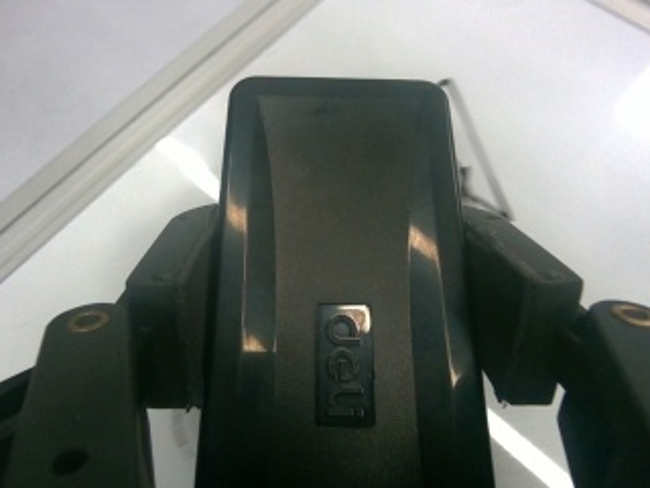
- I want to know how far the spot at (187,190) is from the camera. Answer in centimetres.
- approx. 11.8 centimetres
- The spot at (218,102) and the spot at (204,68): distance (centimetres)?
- approx. 1.3 centimetres
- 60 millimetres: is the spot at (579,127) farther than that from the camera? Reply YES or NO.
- YES
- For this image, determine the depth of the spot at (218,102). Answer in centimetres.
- approx. 12.8 centimetres
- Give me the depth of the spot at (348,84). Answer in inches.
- approx. 3.5 inches
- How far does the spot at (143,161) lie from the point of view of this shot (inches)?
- approx. 4.7 inches
